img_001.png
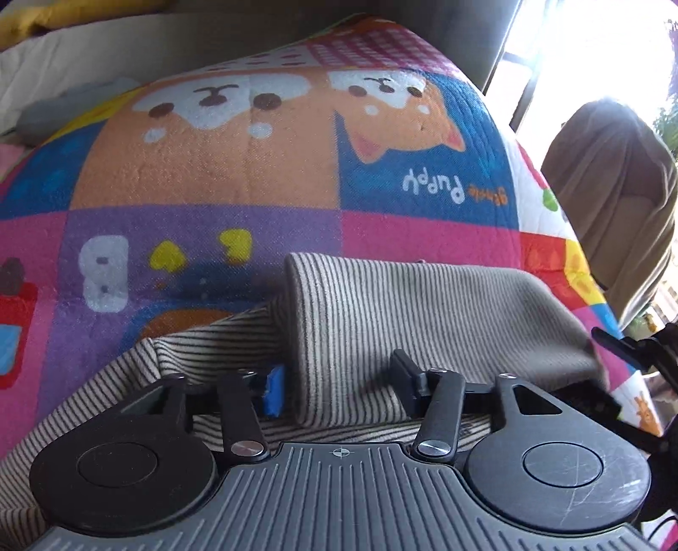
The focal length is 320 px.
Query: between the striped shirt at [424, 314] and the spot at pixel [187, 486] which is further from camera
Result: the striped shirt at [424, 314]
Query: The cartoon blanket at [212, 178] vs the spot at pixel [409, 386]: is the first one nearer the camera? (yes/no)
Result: no
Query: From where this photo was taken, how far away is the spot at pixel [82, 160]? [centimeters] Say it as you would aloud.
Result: sixteen centimetres
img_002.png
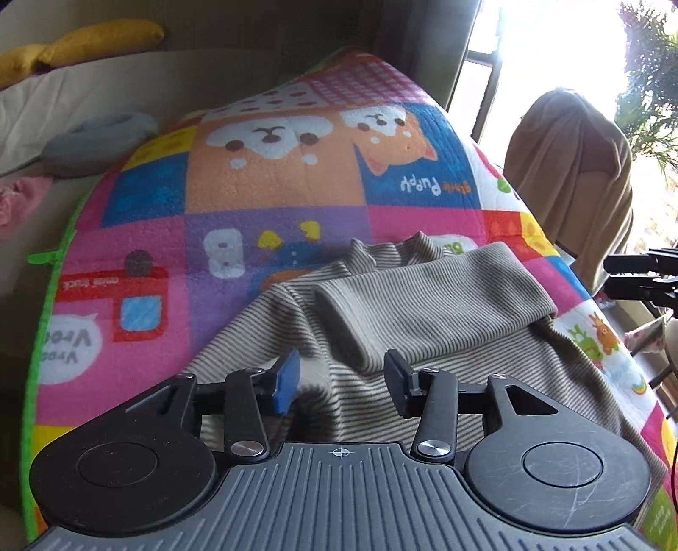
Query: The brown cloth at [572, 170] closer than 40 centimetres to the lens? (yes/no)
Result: no
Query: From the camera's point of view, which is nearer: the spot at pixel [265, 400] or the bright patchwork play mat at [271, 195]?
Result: the spot at pixel [265, 400]
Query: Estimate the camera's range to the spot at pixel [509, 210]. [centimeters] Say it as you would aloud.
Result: forty-four centimetres
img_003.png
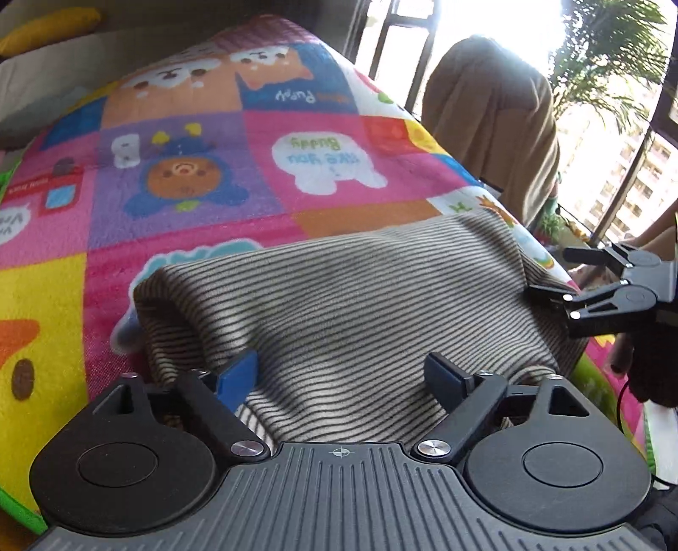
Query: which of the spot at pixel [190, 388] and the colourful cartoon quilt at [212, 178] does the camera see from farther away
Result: the colourful cartoon quilt at [212, 178]
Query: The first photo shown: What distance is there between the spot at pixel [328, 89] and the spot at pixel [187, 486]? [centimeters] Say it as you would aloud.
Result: twenty-eight centimetres
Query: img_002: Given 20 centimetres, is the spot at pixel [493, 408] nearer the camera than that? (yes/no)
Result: yes
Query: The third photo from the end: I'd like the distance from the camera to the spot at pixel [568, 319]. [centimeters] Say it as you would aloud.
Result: nineteen centimetres
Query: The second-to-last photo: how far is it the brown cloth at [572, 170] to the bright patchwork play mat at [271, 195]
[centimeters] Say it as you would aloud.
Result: one hundred one centimetres
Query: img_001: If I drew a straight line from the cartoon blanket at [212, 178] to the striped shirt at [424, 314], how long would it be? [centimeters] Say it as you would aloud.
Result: sixteen centimetres
